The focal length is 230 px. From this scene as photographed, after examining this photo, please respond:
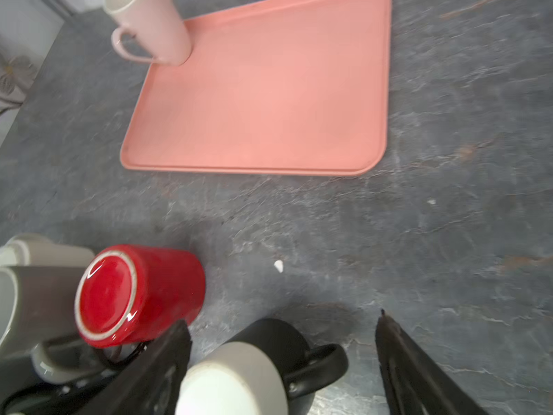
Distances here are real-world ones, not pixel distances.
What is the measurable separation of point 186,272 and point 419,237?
0.238 m

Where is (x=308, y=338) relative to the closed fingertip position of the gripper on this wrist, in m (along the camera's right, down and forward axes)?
(0.030, 0.070, 0.133)

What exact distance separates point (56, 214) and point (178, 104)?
269mm

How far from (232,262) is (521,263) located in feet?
0.876

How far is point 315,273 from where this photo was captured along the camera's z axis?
0.792ft

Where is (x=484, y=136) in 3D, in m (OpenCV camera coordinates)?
(0.203, -0.065, 0.222)

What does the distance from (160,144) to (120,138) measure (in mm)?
99

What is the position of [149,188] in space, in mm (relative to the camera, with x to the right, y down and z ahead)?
(-186, -26, 346)

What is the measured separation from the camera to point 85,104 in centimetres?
45.9

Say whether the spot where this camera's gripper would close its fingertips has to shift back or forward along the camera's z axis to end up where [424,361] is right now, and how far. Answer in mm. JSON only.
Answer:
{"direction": "back", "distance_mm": 25}

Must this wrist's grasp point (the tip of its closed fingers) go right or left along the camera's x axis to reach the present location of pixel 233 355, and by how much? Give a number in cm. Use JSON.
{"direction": "left", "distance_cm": 3.0}

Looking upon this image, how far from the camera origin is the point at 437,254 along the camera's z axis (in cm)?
21.1

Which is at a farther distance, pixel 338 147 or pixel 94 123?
pixel 94 123

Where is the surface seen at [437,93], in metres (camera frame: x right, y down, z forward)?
(0.175, -0.116, 0.246)

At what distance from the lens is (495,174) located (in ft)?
0.694

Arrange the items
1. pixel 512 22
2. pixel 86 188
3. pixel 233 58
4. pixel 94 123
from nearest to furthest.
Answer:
pixel 512 22 → pixel 233 58 → pixel 86 188 → pixel 94 123

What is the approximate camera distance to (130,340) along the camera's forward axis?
0.211 meters

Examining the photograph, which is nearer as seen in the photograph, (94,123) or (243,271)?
(243,271)

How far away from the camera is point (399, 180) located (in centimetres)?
23.7

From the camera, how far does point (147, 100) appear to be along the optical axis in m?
0.394

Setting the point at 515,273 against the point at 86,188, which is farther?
the point at 86,188

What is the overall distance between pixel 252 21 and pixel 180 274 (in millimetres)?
365

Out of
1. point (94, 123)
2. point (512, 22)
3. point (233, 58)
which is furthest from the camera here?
point (94, 123)

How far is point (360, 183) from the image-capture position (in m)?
0.249

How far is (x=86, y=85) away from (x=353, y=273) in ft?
1.967

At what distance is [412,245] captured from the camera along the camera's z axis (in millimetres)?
219

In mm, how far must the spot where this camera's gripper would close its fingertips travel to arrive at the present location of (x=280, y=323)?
148
